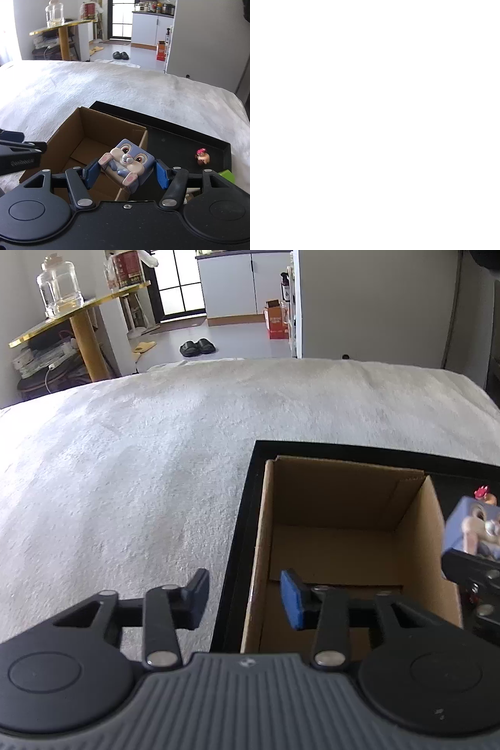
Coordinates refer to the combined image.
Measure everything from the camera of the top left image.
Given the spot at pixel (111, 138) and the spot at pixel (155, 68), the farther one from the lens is the spot at pixel (155, 68).
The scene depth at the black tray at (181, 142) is 13.4 inches.
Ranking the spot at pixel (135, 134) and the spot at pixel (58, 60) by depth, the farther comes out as the spot at pixel (58, 60).
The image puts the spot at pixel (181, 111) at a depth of 17.4 inches.
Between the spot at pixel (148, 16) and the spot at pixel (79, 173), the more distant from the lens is the spot at pixel (148, 16).
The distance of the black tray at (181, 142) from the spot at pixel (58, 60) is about 32.7 inches.
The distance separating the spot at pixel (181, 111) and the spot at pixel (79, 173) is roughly 16.5 inches.
